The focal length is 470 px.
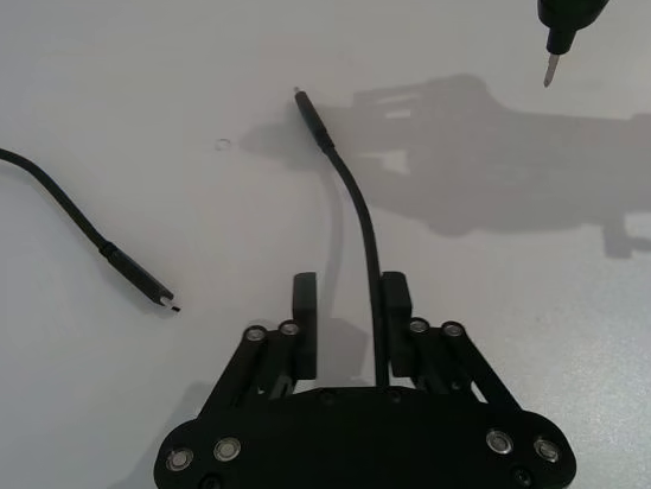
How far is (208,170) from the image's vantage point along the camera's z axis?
21.1cm

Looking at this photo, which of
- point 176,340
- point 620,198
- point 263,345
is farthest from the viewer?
point 620,198

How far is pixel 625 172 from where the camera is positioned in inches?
8.60

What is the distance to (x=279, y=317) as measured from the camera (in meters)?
0.176

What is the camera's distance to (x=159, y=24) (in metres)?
0.266

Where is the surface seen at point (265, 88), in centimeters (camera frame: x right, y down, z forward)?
(-3.1, -8.1, 24.1)

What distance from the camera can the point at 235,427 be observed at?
0.342 ft

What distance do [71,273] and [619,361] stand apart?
21.3cm

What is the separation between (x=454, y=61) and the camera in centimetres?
25.8

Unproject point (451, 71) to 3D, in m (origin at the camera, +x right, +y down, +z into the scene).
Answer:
(0.069, -0.094, 0.253)

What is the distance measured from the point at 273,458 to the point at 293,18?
253mm

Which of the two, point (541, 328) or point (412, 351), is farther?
point (541, 328)

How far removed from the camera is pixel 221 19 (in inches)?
10.68

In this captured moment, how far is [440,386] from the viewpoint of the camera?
13.1cm

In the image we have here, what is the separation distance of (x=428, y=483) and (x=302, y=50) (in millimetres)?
232

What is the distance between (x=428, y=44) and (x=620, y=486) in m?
0.229

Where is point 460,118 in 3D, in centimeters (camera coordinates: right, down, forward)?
(6.9, -6.4, 23.5)

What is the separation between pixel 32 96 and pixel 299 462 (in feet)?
0.736

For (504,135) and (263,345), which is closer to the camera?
(263,345)

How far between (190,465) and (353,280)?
0.337ft

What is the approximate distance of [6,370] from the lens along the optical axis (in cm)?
16.0

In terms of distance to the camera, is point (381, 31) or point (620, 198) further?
point (381, 31)

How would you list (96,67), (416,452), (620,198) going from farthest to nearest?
(96,67)
(620,198)
(416,452)
